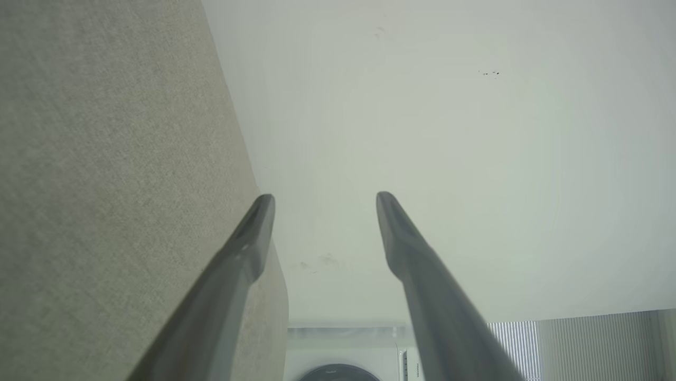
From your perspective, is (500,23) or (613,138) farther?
(613,138)

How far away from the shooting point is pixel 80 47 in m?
0.141

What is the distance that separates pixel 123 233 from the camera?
0.167 m

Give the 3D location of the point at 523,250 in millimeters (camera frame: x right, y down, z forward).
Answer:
(644, 242, 875)

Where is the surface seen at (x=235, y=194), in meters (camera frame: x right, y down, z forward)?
(-0.134, 0.019, 0.344)

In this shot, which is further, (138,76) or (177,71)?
(177,71)

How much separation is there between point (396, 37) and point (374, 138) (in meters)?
0.227

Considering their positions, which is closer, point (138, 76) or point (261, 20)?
point (138, 76)

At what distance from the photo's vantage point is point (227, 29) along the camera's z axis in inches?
20.08

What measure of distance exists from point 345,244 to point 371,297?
0.355m

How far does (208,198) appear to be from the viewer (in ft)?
0.897

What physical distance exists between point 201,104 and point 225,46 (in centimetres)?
33.2

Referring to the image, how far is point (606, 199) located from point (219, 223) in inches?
41.94

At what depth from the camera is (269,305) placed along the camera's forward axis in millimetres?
456

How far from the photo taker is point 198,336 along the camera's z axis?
55mm

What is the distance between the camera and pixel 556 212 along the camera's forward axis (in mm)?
816

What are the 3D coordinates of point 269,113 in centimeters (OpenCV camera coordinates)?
(-15.9, -15.8, 61.2)

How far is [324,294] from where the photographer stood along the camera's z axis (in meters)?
1.063

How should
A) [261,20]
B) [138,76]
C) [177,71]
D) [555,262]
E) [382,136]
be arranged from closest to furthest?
[138,76], [177,71], [261,20], [382,136], [555,262]

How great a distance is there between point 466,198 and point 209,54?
0.745 metres

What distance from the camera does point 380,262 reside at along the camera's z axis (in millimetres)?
943

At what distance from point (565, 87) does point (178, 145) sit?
78.3 centimetres

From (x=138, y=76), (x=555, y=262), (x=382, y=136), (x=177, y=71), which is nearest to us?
(x=138, y=76)
